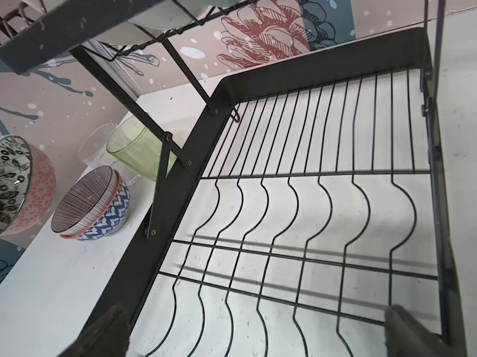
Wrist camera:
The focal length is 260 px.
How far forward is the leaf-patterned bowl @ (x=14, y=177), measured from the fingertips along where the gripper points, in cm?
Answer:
24.9cm
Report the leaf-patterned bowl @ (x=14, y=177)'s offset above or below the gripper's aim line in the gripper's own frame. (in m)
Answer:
Down 0.076m
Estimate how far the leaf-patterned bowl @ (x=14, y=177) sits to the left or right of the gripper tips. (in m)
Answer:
Left 0.324m
